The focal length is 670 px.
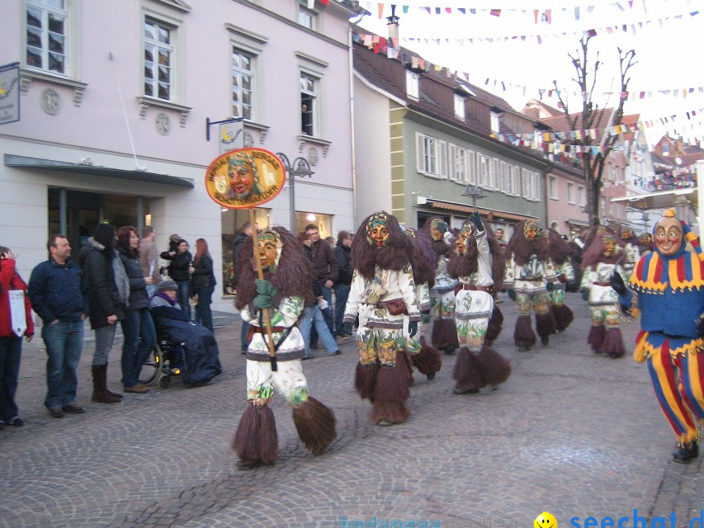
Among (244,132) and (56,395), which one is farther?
(244,132)

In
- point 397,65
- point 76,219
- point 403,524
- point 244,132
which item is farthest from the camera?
point 397,65

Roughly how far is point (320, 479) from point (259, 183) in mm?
2167

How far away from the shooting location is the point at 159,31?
47.9ft

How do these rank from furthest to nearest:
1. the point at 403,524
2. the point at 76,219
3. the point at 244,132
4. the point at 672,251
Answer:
the point at 244,132 → the point at 76,219 → the point at 672,251 → the point at 403,524

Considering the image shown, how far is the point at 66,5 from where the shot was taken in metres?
12.6

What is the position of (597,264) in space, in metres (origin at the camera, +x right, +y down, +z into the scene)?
(3.47, 0.01, 9.47)

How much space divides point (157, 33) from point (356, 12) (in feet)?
25.3

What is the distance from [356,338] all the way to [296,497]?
230cm

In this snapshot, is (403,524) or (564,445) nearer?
(403,524)

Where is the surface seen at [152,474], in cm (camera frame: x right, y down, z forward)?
(-140, 148, 471)

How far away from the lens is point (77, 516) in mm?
4005

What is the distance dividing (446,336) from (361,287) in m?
3.83

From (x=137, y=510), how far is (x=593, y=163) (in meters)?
25.4

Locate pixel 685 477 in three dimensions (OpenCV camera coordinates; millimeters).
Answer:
(2130, 1363, 4271)

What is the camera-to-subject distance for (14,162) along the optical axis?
11457 millimetres

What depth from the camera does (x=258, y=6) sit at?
55.7 feet

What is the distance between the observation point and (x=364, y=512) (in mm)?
3832

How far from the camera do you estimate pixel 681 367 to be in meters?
4.51

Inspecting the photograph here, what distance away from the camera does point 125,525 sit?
12.6ft

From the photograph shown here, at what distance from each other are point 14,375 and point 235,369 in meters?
3.25

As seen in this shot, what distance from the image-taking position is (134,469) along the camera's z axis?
4.84 metres

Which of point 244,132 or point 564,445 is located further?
point 244,132
